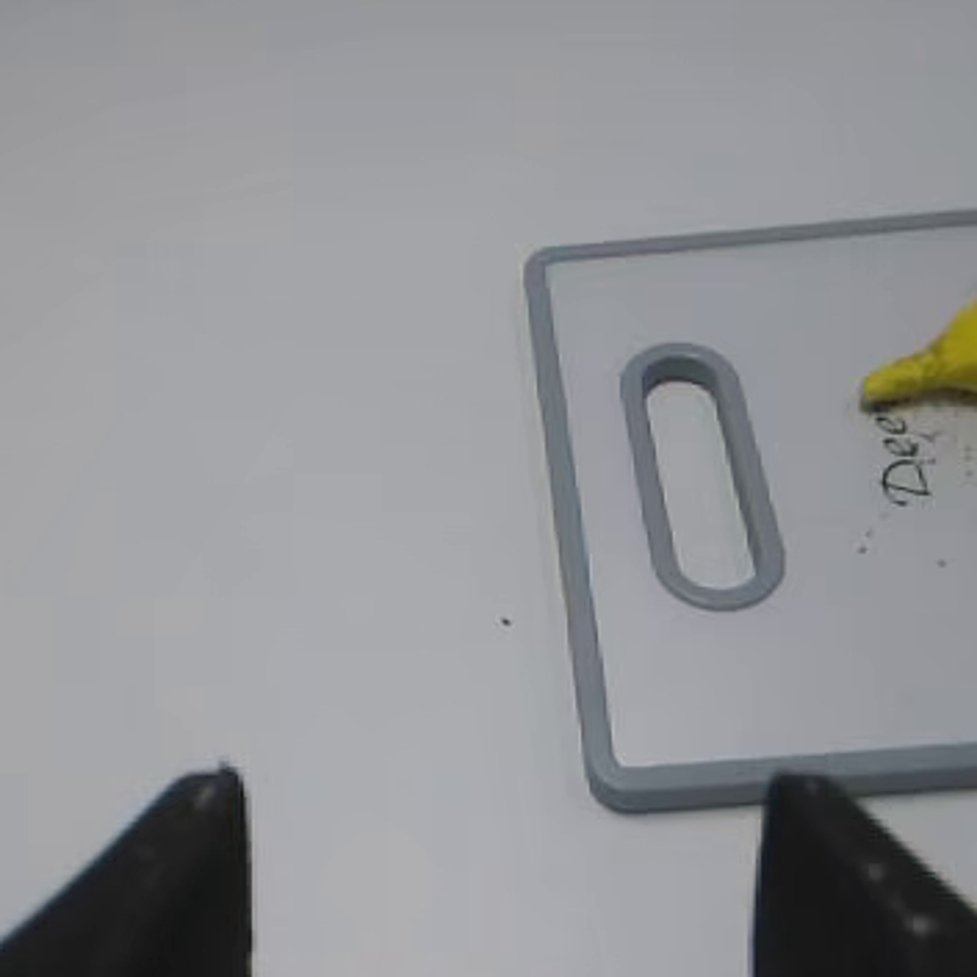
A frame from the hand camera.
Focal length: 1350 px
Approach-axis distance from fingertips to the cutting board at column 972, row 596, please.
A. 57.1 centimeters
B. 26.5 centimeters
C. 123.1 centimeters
B
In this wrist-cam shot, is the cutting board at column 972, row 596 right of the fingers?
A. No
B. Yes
B
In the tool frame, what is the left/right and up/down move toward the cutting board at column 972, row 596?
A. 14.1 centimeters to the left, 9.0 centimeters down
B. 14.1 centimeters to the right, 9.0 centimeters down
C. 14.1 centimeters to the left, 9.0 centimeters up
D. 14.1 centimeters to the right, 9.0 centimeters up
B
